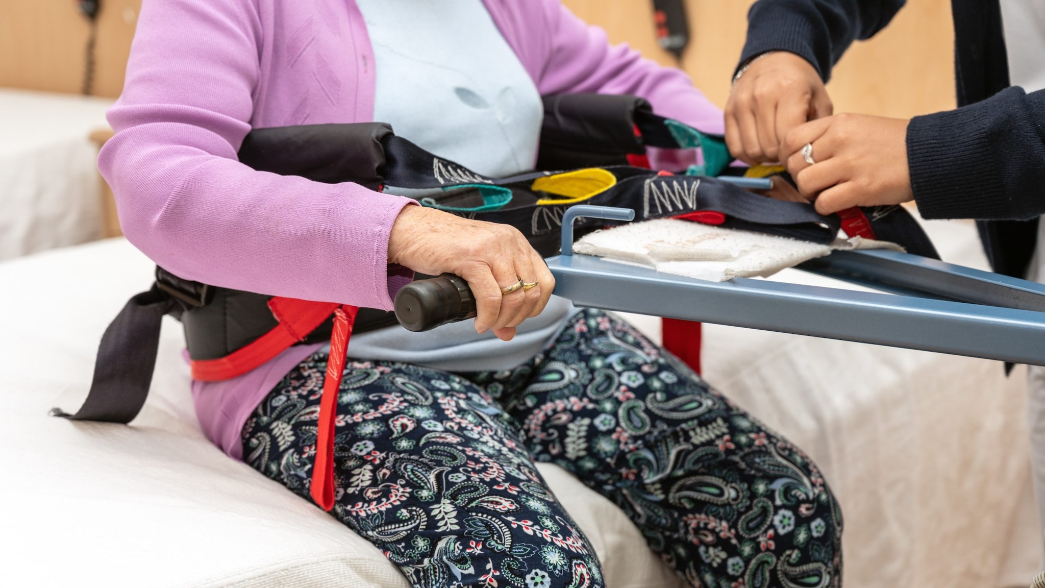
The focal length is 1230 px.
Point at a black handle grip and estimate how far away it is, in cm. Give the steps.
Location: (433, 302)
Endpoints: (395, 310), (473, 296)
Span in the image = √((473 - 395)² + (310 - 296)²) = 79 px
Actual span ≈ 5.5 cm
Distance = focal length × actual span / span in the image = 1230 × 5.5 / 79 = 85.6 cm
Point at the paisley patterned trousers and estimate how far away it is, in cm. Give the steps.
Location: (569, 418)
Endpoints: (243, 431), (836, 507)
Span in the image = √((836 - 243)² + (507 - 431)²) = 598 px
Actual span ≈ 55.5 cm
Distance = focal length × actual span / span in the image = 1230 × 55.5 / 598 = 114.2 cm
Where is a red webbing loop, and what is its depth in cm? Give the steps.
Location: (329, 407)
Endpoints: (321, 508), (346, 304)
Span in the image = √((346 - 321)² + (508 - 304)²) = 206 px
Actual span ≈ 16.8 cm
Distance = focal length × actual span / span in the image = 1230 × 16.8 / 206 = 100.3 cm
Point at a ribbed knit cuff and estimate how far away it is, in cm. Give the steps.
Location: (955, 165)
Endpoints: (938, 113), (973, 218)
Span in the image = √((973 - 938)² + (218 - 113)²) = 111 px
Actual span ≈ 9.3 cm
Distance = focal length × actual span / span in the image = 1230 × 9.3 / 111 = 103.1 cm
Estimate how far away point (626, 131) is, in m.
1.28
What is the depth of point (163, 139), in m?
1.00
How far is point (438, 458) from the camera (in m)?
1.03
